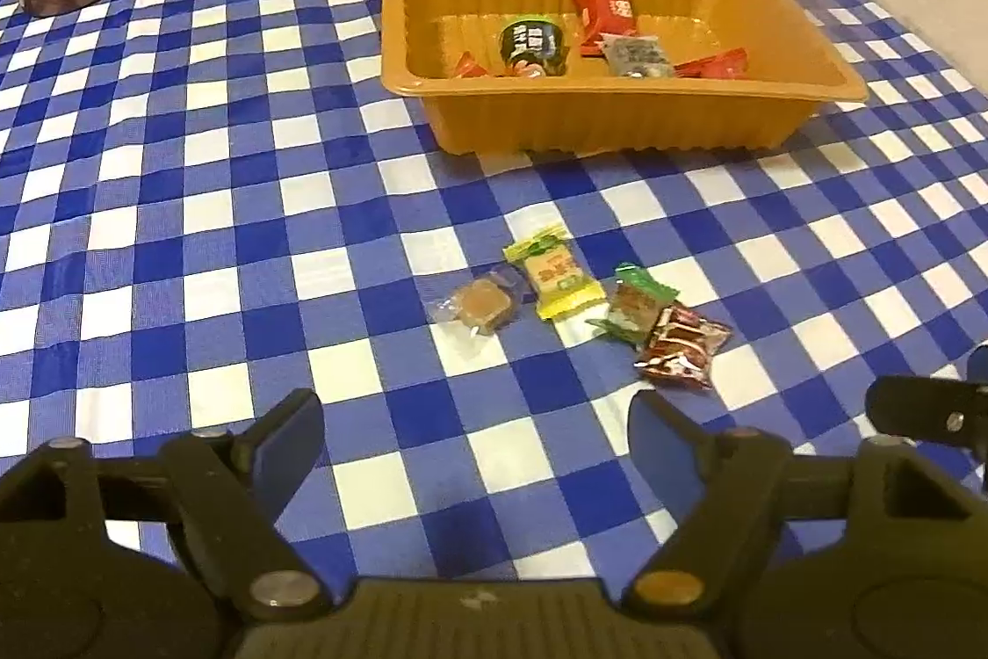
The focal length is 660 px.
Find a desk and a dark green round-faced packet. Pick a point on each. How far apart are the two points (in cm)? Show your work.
Desk: pixel (161, 212), depth ≈ 32.5 cm
Dark green round-faced packet: pixel (532, 43), depth ≈ 40.7 cm
Gap across the image ≈ 23.5 cm
Depth gap = 40.7 − 32.5 = 8.2 cm
Distance = √(gap across the image² + depth gap²) = √(23.5² + 8.2²) = 24.9 cm
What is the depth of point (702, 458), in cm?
9.9
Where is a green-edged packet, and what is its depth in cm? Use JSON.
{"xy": [634, 302], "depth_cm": 28.7}
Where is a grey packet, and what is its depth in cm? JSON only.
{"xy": [634, 55], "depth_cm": 39.5}
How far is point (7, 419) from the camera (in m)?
0.233
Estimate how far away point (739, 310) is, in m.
0.297
